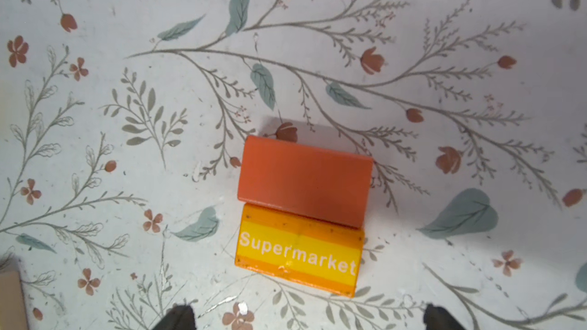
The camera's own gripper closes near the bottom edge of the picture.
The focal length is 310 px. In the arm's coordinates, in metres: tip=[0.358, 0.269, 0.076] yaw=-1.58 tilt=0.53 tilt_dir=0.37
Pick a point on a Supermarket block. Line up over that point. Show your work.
Supermarket block: at (298, 252)
Spot straight below the gripper: (327, 273)
Offset right in the image ≈ -0.013 m
Offset up in the image ≈ 0.008 m
Image right, in the arm's axes = (cos(yaw), sin(yaw)) = (cos(-1.58), sin(-1.58)) = (-0.009, -1.000)
Image up, in the arm's axes = (-sin(yaw), cos(yaw)) = (1.000, -0.009)
Move = offset right × image right + offset up × image up = -0.013 × (-0.009, -1.000) + 0.008 × (1.000, -0.009) = (0.008, 0.013) m
Goal = tip + move = (0.358, 0.269) + (0.008, 0.013) = (0.366, 0.282) m
Length of the move = √(0.008² + 0.013²) = 0.015 m
Lined up before moving (within 0.02 m)? 0.015 < 0.02, so yes
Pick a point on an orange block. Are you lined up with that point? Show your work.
Orange block: at (304, 180)
Spot straight below the gripper: (327, 273)
Offset right in the image ≈ -0.009 m
Offset up in the image ≈ 0.039 m
Image right, in the arm's axes = (cos(yaw), sin(yaw)) = (cos(-1.58), sin(-1.58)) = (-0.009, -1.000)
Image up, in the arm's axes = (-sin(yaw), cos(yaw)) = (1.000, -0.009)
Move = offset right × image right + offset up × image up = -0.009 × (-0.009, -1.000) + 0.039 × (1.000, -0.009) = (0.039, 0.009) m
Goal = tip + move = (0.358, 0.269) + (0.039, 0.009) = (0.397, 0.278) m
Length of the move = √(0.039² + 0.009²) = 0.040 m
Lined up (within 0.02 m)? 0.040 ≥ 0.02, so no
